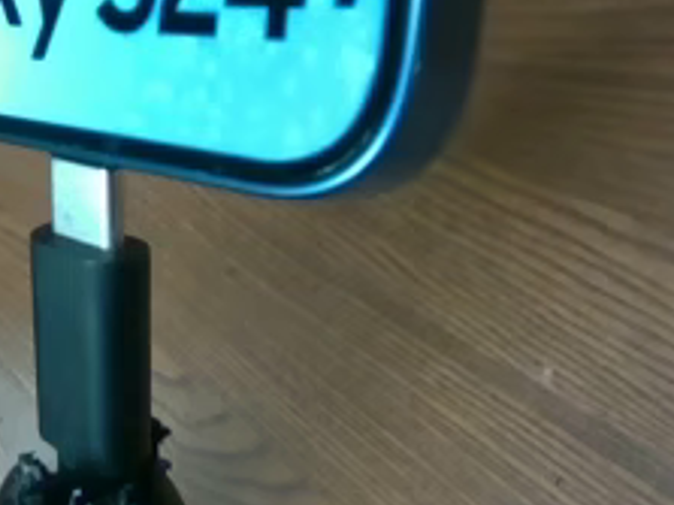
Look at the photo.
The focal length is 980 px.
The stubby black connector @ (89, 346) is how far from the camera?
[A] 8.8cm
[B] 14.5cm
A
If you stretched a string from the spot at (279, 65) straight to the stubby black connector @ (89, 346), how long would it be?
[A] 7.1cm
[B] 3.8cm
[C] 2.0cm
B
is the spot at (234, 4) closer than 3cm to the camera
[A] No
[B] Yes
A
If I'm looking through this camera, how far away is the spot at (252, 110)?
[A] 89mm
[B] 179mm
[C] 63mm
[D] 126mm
C
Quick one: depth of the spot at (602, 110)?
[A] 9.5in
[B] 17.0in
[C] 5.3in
B
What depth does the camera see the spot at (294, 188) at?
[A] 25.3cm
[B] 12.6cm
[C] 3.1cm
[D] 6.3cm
D
